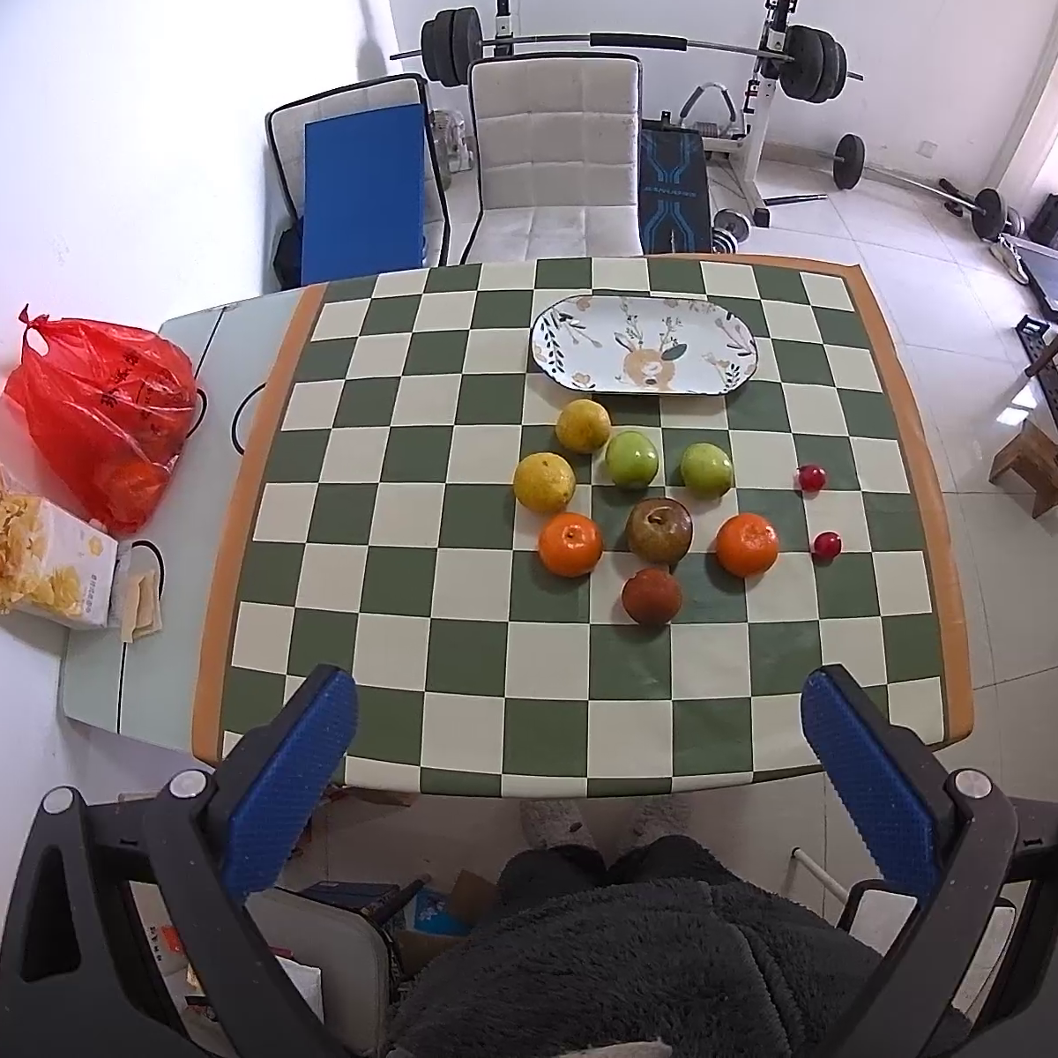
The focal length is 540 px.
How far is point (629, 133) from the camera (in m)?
1.057
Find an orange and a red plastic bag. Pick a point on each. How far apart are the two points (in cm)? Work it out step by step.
Orange: at (747, 542), depth ≈ 51.0 cm
Red plastic bag: at (124, 403), depth ≈ 49.9 cm
Gap across the image ≈ 75.9 cm
Depth gap = 51.0 - 49.9 = 1.1 cm
Straight-line distance = sqrt(gap across the image^2 + depth gap^2) = sqrt(75.9^2 + 1.1^2) = 75.9 cm
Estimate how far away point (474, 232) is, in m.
1.205
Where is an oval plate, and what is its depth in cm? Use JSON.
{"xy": [599, 343], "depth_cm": 65.5}
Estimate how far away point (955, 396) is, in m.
1.539
